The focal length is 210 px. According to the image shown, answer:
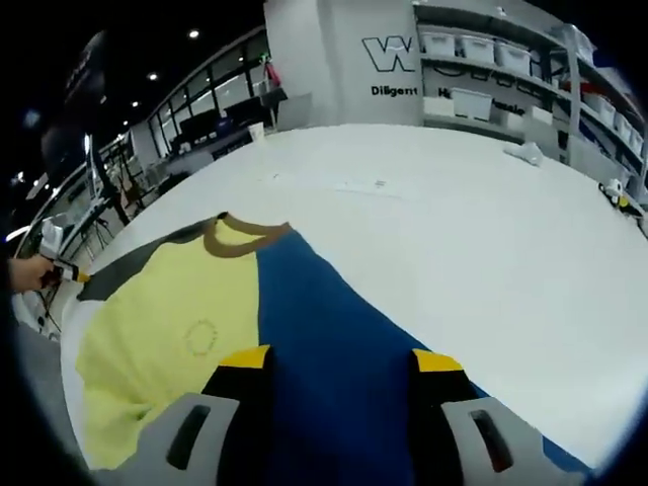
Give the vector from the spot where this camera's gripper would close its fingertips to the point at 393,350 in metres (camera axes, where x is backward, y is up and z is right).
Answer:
(0.010, -0.004, 0.024)

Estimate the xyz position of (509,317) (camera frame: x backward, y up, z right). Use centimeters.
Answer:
(-11.9, -4.9, 13.3)

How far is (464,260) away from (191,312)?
25.2 cm

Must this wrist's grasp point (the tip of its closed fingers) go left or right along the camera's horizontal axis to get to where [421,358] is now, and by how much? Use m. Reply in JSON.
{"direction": "right", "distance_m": 0.031}

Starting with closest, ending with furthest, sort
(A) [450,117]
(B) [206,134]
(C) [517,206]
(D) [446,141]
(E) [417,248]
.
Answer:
(E) [417,248], (C) [517,206], (D) [446,141], (A) [450,117], (B) [206,134]

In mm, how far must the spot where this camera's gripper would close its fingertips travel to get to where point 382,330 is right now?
19

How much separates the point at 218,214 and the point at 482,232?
0.37 m

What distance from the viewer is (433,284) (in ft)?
0.51

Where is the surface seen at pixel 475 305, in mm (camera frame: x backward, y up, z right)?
(-135, -39, 106)

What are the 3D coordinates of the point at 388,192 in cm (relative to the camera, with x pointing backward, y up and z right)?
(-27.5, 8.2, 7.0)

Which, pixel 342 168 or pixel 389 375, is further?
pixel 342 168

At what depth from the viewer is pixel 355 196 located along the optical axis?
0.28m

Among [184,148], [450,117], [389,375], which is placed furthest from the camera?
[184,148]

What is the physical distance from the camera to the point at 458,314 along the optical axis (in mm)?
133

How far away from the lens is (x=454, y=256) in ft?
0.57

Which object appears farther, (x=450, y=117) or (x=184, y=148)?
(x=184, y=148)

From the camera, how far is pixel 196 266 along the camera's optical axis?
0.20 m

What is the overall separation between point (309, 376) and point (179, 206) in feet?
1.59

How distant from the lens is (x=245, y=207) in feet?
1.00

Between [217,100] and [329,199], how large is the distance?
4643 millimetres

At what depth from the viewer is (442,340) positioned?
0.12m

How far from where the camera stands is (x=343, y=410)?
0.09 m

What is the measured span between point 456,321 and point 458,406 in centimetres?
8.9

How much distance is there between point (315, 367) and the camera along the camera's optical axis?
11.6 centimetres

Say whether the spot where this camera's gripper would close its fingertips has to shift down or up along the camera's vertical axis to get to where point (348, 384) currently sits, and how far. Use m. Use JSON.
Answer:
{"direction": "down", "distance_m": 0.019}

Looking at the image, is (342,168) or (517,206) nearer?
(517,206)
